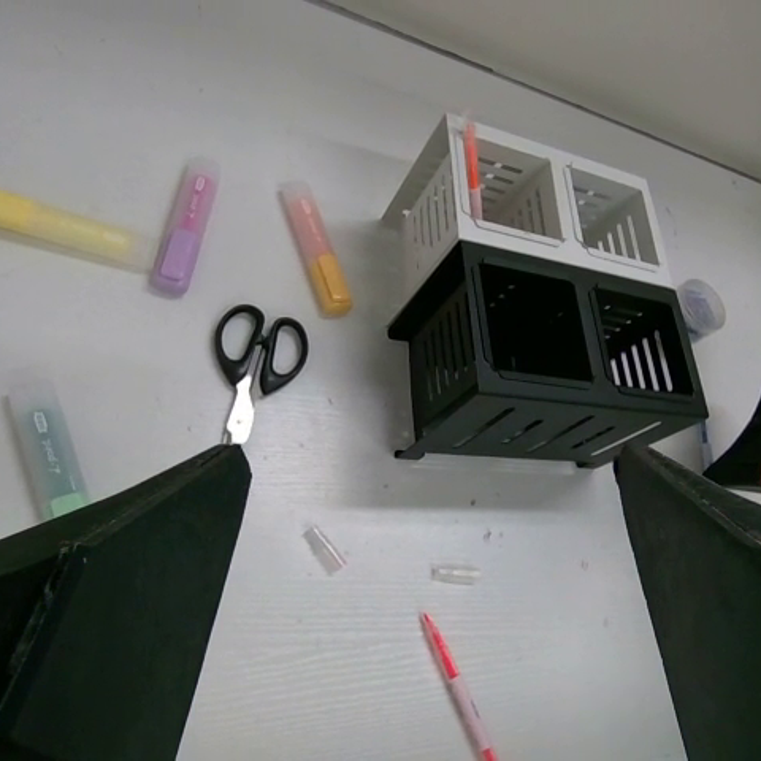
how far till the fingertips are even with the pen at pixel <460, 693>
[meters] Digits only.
0.019
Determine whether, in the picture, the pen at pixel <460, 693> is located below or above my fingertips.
below
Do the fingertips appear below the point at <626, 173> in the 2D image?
yes
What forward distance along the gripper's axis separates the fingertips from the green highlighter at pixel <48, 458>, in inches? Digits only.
4.1
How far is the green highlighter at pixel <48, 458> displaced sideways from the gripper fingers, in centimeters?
left: 22.2
